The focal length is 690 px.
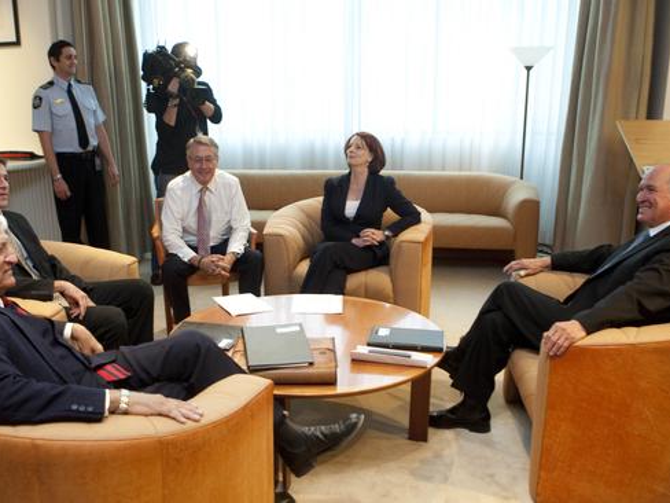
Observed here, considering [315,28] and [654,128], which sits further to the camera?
[315,28]

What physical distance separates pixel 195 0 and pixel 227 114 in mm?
891

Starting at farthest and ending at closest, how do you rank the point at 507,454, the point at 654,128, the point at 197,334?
1. the point at 654,128
2. the point at 507,454
3. the point at 197,334

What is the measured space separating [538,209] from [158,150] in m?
2.53

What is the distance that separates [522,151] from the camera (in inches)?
197

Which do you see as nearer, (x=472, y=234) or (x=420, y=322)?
(x=420, y=322)

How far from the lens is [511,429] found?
2781mm

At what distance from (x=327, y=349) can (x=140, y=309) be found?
1.14 meters

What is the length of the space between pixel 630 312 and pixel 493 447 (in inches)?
29.6

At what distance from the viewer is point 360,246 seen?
11.8 feet

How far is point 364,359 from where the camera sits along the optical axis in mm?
2447

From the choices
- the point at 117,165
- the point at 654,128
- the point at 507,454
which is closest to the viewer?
the point at 507,454

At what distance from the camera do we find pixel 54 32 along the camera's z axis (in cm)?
481

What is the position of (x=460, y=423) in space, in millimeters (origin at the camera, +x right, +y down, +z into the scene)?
(494, 679, 2763)

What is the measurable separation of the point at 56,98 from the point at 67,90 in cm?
9

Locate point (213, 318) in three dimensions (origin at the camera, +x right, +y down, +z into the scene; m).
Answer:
(-0.50, 0.27, 2.83)

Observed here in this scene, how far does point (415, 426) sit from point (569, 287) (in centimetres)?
89

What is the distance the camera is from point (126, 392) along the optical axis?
1.66 meters

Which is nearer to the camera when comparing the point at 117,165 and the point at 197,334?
the point at 197,334

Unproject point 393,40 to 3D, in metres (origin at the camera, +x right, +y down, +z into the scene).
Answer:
(0.44, -1.58, 5.23)

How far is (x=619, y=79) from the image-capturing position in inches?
174

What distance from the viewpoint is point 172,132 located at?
4.49 meters

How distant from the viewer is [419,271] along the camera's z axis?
3.41 metres
